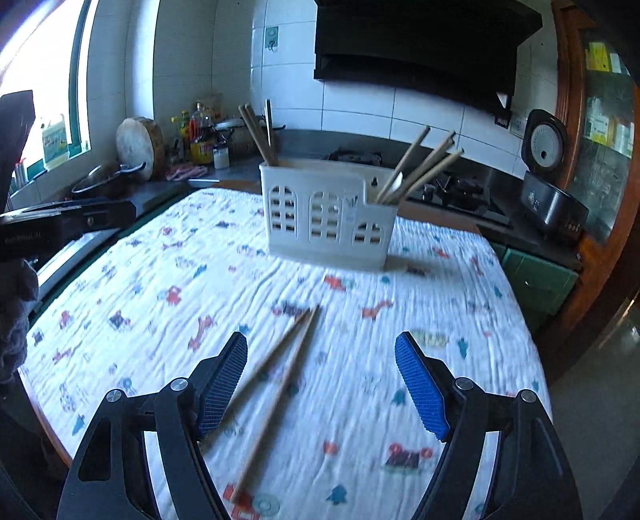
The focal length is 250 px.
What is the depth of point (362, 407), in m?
0.204
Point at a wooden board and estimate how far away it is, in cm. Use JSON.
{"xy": [139, 136], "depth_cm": 65.7}
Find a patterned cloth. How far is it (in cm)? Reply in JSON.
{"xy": [350, 448], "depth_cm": 17.1}
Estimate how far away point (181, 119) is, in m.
0.838
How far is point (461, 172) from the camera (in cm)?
95.6
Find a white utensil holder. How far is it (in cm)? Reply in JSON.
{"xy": [323, 217], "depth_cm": 33.0}
